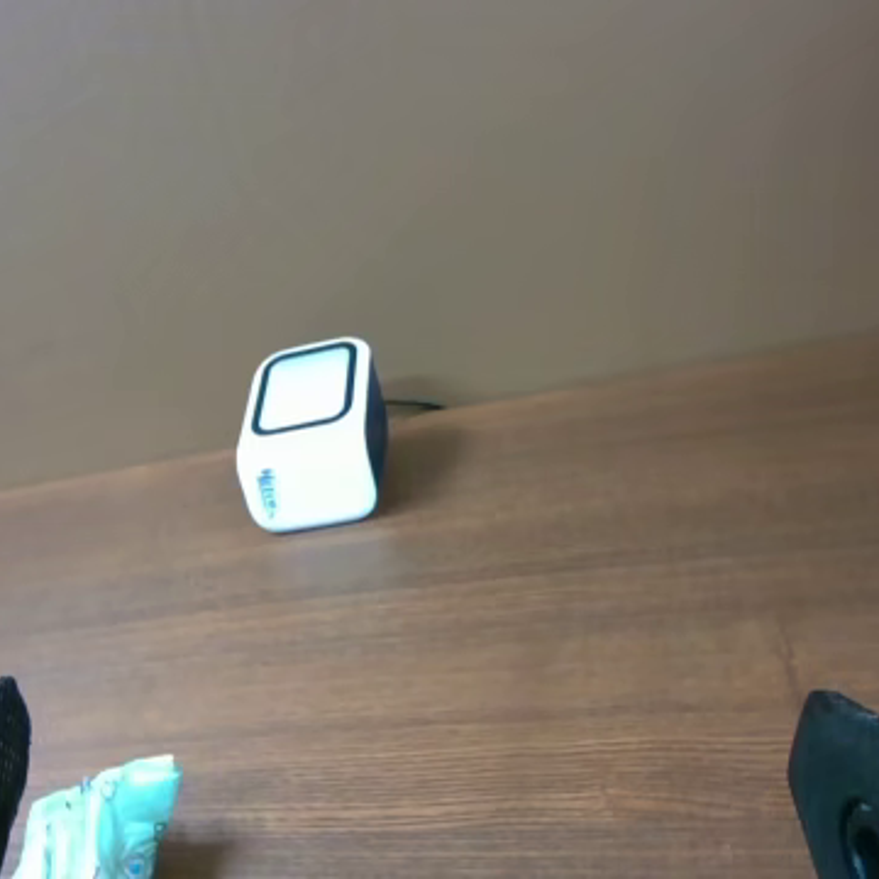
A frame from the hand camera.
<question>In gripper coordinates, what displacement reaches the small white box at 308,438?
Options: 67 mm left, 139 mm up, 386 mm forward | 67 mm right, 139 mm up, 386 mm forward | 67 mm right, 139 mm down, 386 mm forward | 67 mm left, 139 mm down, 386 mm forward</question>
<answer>67 mm left, 139 mm down, 386 mm forward</answer>
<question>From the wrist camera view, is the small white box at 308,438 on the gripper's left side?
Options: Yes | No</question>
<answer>Yes</answer>
